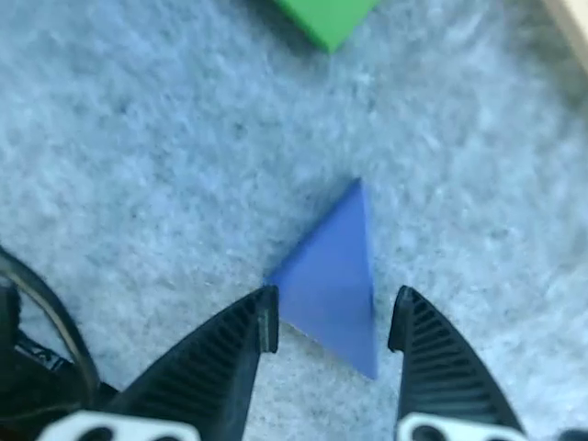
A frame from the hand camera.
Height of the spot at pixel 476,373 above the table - 4.0 centimeters
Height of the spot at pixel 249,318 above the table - 2.2 centimeters
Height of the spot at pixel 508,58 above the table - 0.0 centimeters
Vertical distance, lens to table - 11.0 centimeters
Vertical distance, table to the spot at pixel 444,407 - 4.9 centimeters
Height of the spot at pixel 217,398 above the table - 4.8 centimeters
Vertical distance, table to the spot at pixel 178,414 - 5.2 centimeters
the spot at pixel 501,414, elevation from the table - 5.1 centimeters
